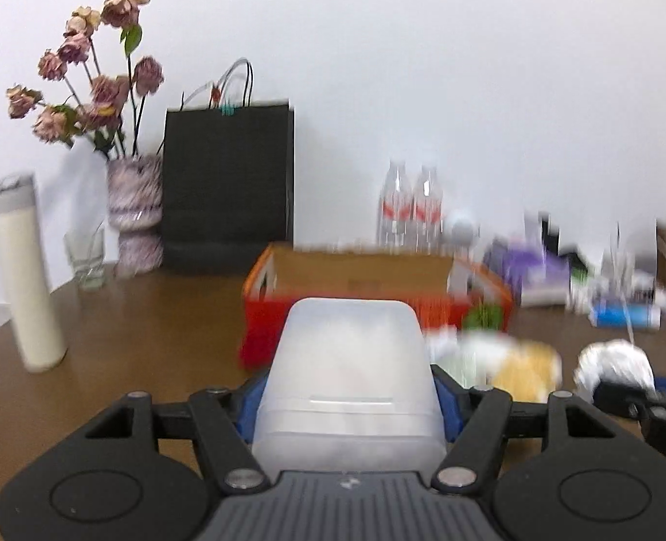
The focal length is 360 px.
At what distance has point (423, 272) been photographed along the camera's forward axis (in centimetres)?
62.0

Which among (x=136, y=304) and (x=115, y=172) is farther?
(x=115, y=172)

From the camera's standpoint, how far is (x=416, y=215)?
2.305 ft

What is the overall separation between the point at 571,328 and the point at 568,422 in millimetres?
507

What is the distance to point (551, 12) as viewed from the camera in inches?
23.40

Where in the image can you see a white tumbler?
[25,272]

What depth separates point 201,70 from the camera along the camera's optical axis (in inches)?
26.05

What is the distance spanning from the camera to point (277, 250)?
607 mm

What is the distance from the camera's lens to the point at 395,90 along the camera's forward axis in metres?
0.678

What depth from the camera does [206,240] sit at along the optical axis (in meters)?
0.655

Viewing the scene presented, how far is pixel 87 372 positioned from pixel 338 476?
16.00 inches

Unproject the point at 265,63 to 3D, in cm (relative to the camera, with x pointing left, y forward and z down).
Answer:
(14.5, 66.1, -43.1)

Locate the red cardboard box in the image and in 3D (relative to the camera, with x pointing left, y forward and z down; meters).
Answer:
(266, 316), at (0.075, 0.401, 0.051)

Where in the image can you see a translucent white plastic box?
(352, 384)

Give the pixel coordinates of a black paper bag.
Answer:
(227,185)

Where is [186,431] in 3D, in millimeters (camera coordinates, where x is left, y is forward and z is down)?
(42, 90, 45)

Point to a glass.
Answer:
(85,258)

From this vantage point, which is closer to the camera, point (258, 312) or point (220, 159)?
point (258, 312)

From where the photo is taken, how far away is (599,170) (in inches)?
27.96

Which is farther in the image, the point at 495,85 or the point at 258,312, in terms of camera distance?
the point at 495,85

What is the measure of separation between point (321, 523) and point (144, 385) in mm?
354

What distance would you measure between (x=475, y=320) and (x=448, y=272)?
0.727 feet
